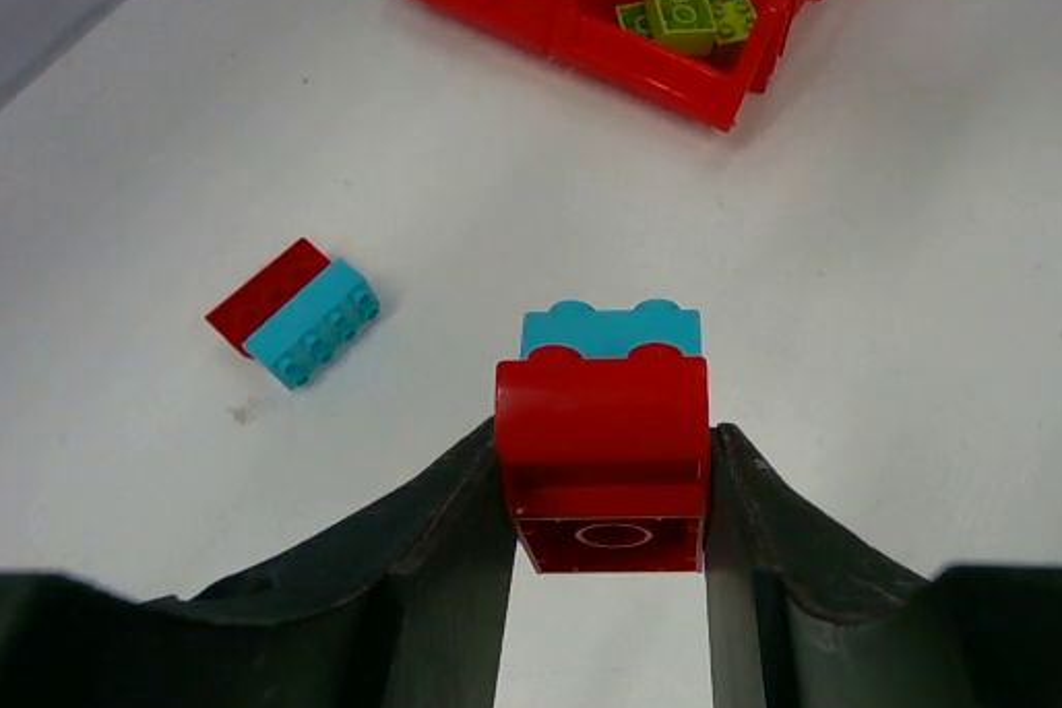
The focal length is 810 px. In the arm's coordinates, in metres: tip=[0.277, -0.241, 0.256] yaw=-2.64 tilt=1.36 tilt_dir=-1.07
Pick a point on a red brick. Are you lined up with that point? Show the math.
Red brick: at (606, 461)
Where the gripper would land if lowered vertically: (606, 438)
Gap right in the picture ≈ 0.000 m
Gap up in the picture ≈ -0.014 m
Picture right, in the arm's axes = (cos(yaw), sin(yaw)) = (cos(-2.64), sin(-2.64)) = (-0.877, -0.481)
Picture up, in the arm's axes = (-sin(yaw), cos(yaw)) = (0.481, -0.877)
Move = gap right * picture right + gap up * picture up = 0.000 * (-0.877, -0.481) + (-0.014) * (0.481, -0.877) = (-0.007, 0.012) m
Goal = tip + move = (0.277, -0.241) + (-0.007, 0.012) = (0.270, -0.229) m
Length of the move = sqrt((-0.007)^2 + 0.012^2) = 0.014 m
Lined up (within 0.02 m)? 0.014 < 0.02, so yes
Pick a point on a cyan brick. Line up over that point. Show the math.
Cyan brick: at (608, 333)
Where the gripper would land if lowered vertically: (606, 438)
Gap right in the picture ≈ 0.001 m
Gap up in the picture ≈ 0.010 m
Picture right, in the arm's axes = (cos(yaw), sin(yaw)) = (cos(-2.64), sin(-2.64)) = (-0.877, -0.481)
Picture up, in the arm's axes = (-sin(yaw), cos(yaw)) = (0.481, -0.877)
Move = gap right * picture right + gap up * picture up = 0.001 * (-0.877, -0.481) + 0.010 * (0.481, -0.877) = (0.004, -0.009) m
Goal = tip + move = (0.277, -0.241) + (0.004, -0.009) = (0.281, -0.250) m
Length of the move = sqrt(0.004^2 + (-0.009)^2) = 0.010 m
Lined up before the move (within 0.02 m)? 0.010 < 0.02, so yes
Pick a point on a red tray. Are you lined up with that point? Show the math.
Red tray: at (629, 56)
Where the gripper would land if lowered vertically: (606, 438)
Gap right in the picture ≈ 0.001 m
Gap up in the picture ≈ 0.296 m
Picture right, in the arm's axes = (cos(yaw), sin(yaw)) = (cos(-2.64), sin(-2.64)) = (-0.877, -0.481)
Picture up, in the arm's axes = (-sin(yaw), cos(yaw)) = (0.481, -0.877)
Move = gap right * picture right + gap up * picture up = 0.001 * (-0.877, -0.481) + 0.296 * (0.481, -0.877) = (0.141, -0.260) m
Goal = tip + move = (0.277, -0.241) + (0.141, -0.260) = (0.418, -0.501) m
Length of the move = sqrt(0.141^2 + (-0.260)^2) = 0.296 m
Lined up (within 0.02 m)? 0.296 >= 0.02, so no
